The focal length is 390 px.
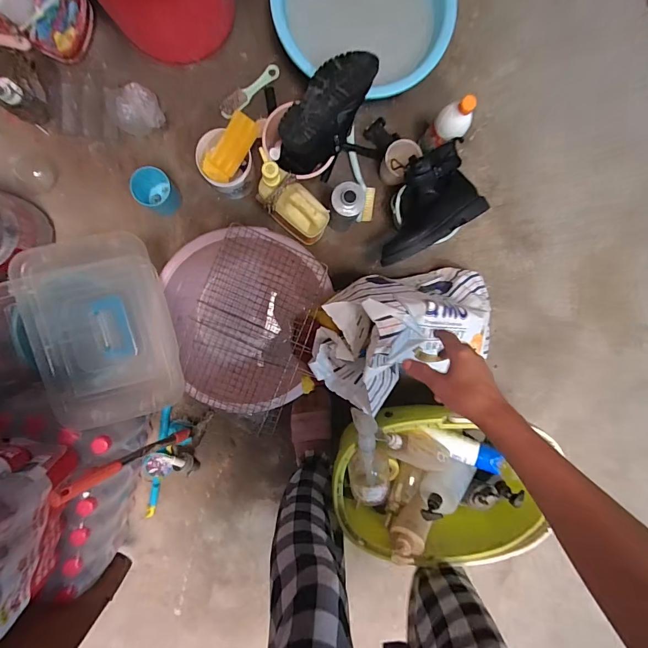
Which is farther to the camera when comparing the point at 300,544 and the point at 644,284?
the point at 644,284

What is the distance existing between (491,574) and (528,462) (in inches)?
36.31

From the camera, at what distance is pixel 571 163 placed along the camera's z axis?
3.237 ft

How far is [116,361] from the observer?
0.71 metres

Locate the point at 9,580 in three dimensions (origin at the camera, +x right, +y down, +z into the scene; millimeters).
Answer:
(-453, 369, 564)

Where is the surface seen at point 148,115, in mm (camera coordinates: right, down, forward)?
(-361, -429, 806)

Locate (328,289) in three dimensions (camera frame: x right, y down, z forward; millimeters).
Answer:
(8, -71, 795)

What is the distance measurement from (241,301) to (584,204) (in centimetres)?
89.1

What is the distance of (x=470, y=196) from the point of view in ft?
2.62

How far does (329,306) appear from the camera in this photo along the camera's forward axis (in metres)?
0.68

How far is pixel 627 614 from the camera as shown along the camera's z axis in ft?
0.85

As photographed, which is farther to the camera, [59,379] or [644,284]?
[644,284]

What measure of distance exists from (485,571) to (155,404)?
94.7cm

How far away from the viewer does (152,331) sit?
722mm

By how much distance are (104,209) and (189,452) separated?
0.59 m

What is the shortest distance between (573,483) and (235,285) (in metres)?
0.63

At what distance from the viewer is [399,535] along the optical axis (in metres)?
0.73

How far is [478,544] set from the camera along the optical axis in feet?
2.57

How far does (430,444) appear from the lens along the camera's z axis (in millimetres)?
781

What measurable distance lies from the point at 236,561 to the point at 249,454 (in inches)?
11.71

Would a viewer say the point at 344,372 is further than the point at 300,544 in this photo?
Yes

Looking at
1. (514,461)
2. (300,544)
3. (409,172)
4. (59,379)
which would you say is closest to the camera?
(514,461)

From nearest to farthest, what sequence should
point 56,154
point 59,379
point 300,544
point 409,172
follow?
point 300,544 → point 59,379 → point 409,172 → point 56,154
